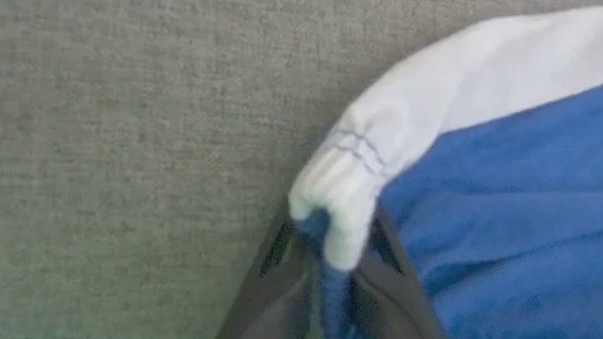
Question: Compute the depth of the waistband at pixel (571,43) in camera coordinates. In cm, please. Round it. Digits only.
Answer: 12

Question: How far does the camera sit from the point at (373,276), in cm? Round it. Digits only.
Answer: 8

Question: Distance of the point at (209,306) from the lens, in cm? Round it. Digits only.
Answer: 10

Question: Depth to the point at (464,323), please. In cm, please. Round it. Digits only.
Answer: 11

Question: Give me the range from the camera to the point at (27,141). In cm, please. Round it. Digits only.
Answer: 9

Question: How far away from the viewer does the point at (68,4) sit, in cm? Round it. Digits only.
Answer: 9

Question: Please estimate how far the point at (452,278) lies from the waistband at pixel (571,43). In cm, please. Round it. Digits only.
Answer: 7

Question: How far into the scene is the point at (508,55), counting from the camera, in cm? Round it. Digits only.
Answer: 12

